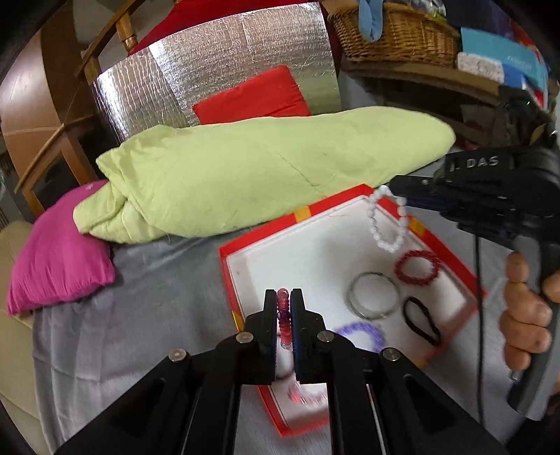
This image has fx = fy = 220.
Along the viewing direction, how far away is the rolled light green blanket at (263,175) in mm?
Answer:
327 mm, roughly.
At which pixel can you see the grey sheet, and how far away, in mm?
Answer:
(140,315), 300 mm
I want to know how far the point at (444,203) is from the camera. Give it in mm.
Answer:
127 mm or so.
